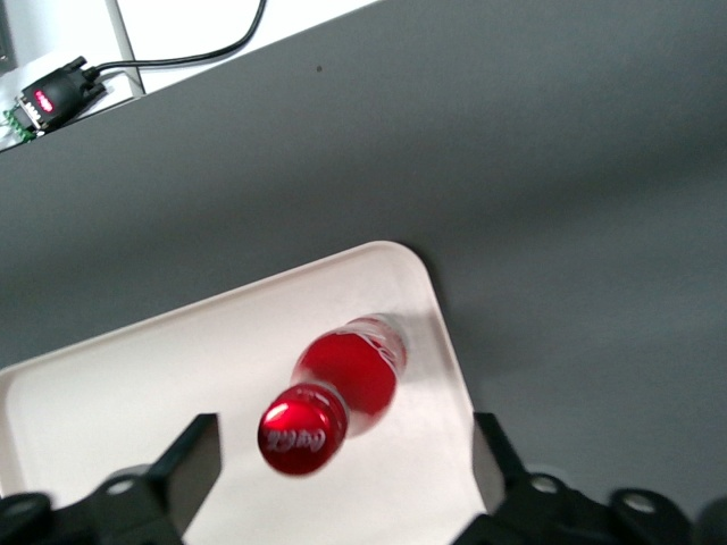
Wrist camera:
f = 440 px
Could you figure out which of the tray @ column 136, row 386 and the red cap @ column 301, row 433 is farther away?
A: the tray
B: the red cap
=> A: the tray
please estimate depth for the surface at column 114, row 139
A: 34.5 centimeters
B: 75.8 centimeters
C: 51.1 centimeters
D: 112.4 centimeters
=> A: 34.5 centimeters
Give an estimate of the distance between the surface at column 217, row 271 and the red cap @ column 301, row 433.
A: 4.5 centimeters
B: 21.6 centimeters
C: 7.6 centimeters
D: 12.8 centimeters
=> B: 21.6 centimeters
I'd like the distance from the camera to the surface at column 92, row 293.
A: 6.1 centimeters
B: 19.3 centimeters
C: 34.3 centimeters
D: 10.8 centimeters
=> C: 34.3 centimeters
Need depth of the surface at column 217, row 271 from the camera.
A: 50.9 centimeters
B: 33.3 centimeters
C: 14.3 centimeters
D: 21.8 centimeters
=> B: 33.3 centimeters
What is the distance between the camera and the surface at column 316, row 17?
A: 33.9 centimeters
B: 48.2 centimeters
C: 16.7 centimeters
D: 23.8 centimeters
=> A: 33.9 centimeters
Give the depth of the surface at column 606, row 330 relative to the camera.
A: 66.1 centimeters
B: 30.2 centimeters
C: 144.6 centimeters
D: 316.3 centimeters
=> B: 30.2 centimeters
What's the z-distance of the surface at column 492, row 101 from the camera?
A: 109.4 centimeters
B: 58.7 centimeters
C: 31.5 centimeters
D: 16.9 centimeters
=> C: 31.5 centimeters
